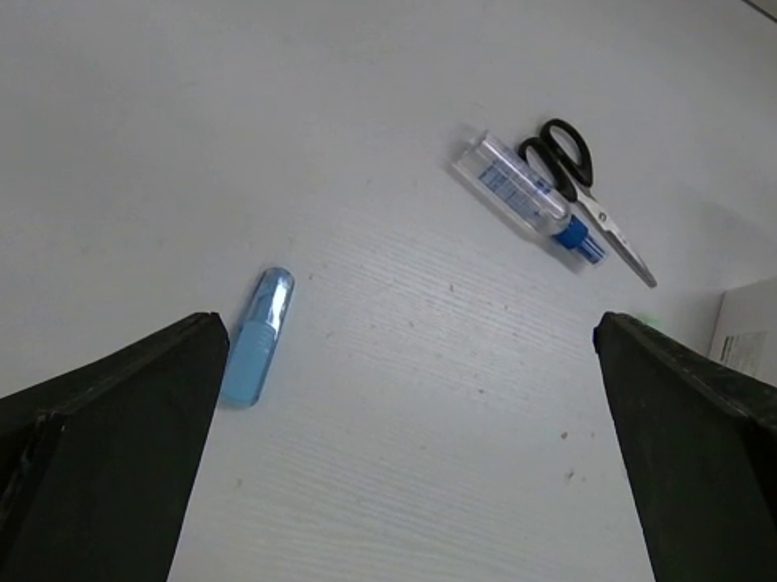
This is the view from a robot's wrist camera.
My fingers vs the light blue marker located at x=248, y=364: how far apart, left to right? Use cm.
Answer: 10.1 to the left
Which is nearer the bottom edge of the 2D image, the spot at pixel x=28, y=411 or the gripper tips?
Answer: The spot at pixel x=28, y=411.
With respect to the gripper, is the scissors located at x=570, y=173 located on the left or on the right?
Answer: right
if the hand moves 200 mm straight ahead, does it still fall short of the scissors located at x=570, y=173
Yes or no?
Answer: Yes.
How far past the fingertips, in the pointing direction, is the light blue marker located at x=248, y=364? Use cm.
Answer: 9.7
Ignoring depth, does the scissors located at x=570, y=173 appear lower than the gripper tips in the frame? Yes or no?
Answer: No.
